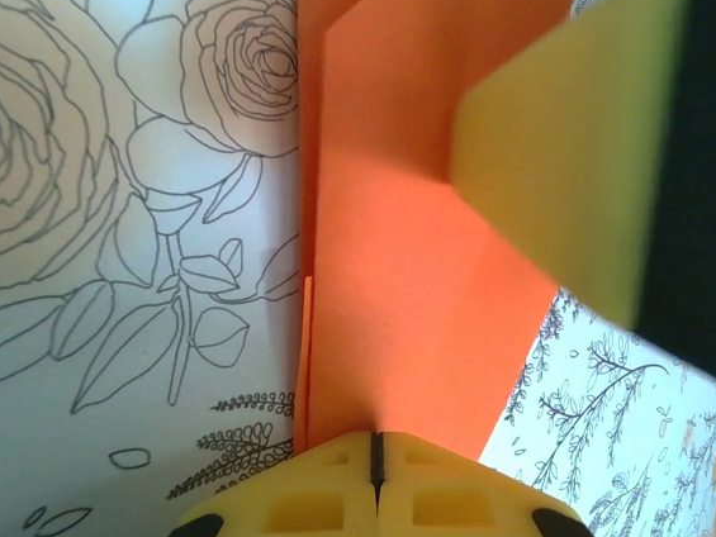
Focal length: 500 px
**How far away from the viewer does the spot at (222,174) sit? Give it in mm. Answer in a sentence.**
The spot at (222,174) is at a depth of 75mm.

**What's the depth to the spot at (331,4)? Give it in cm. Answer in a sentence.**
The range from the camera to the spot at (331,4) is 8.4cm.

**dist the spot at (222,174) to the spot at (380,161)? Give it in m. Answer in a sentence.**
Measured in 3D, the distance from the spot at (222,174) to the spot at (380,161) is 0.029m.

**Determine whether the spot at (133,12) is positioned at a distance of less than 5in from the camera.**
yes

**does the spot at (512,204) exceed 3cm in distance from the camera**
yes

